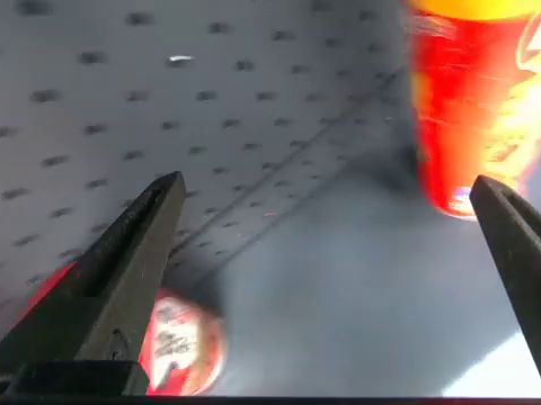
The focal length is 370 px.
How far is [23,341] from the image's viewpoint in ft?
0.232

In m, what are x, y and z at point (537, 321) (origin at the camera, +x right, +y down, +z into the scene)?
(0.066, 0.029, 0.086)

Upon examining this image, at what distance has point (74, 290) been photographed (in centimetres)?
8.1

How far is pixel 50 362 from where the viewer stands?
0.218 ft

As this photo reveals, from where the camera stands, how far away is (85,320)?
0.074 m

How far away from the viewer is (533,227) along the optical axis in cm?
9.4

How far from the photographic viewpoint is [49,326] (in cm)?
7.3

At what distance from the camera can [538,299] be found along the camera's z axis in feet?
0.279

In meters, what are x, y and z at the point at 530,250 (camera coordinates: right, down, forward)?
(0.066, 0.012, 0.088)

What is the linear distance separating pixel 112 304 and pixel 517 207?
10.8cm

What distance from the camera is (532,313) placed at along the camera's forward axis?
0.087 meters

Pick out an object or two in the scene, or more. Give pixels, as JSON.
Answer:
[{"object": "red round pack", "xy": [182, 344]}]
